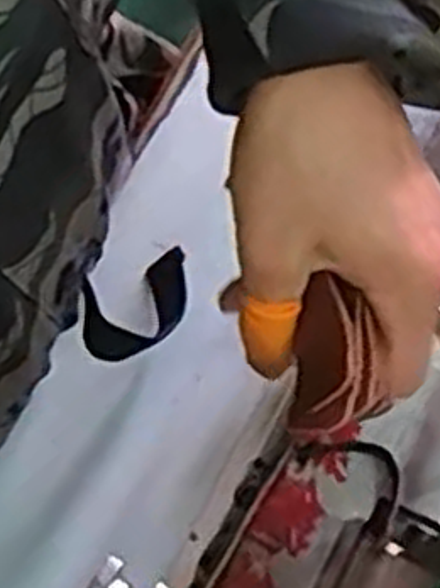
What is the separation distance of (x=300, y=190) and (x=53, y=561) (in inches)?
10.54

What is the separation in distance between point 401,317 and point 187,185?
0.26 m

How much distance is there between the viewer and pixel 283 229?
350 millimetres

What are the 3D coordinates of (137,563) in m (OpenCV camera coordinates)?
(-0.038, 0.124, 0.536)

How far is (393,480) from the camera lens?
1.360 ft

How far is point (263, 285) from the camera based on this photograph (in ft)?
1.18

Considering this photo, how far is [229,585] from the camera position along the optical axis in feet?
1.36

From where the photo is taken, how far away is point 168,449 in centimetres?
55.4

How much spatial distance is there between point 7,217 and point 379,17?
151 mm

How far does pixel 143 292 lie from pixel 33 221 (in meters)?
0.16

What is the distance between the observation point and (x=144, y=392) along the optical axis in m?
0.56

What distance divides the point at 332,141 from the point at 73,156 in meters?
0.12

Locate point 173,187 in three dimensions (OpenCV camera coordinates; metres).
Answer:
(-0.024, -0.056, 0.589)

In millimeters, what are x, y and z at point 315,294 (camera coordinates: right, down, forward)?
(31, 0, 360)

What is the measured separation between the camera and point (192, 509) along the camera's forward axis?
54.6 cm

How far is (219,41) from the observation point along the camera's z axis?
0.36 meters

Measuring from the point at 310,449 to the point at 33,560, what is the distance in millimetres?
178

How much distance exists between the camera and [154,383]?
563 mm
